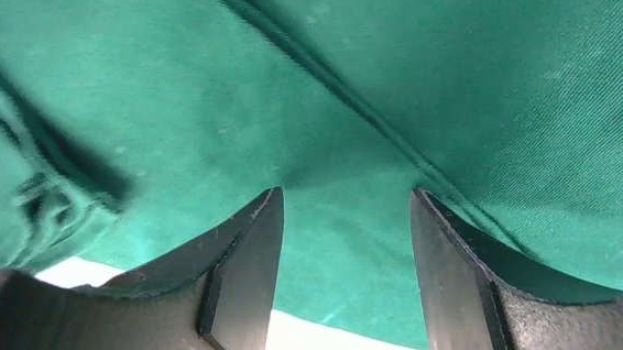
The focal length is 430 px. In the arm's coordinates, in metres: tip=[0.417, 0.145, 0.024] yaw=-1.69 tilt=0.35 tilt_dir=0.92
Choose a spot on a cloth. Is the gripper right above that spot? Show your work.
Cloth: at (429, 17)
Going straight down, the gripper lands at: (350, 186)
Error right in the picture ≈ 0.019 m
Error up in the picture ≈ 0.065 m
Picture right, in the arm's axes = (cos(yaw), sin(yaw)) = (cos(-1.69), sin(-1.69)) = (-0.119, -0.993)
Picture up, in the arm's axes = (-sin(yaw), cos(yaw)) = (0.993, -0.119)
Move = error right × picture right + error up × picture up = 0.019 × (-0.119, -0.993) + 0.065 × (0.993, -0.119) = (0.062, -0.027) m
Target = tip + move = (0.417, 0.145) + (0.062, -0.027) = (0.479, 0.118) m
Distance to move = √(0.062² + (-0.027)²) = 0.068 m
Lined up (within 0.02 m)? 0.068 ≥ 0.02, so no
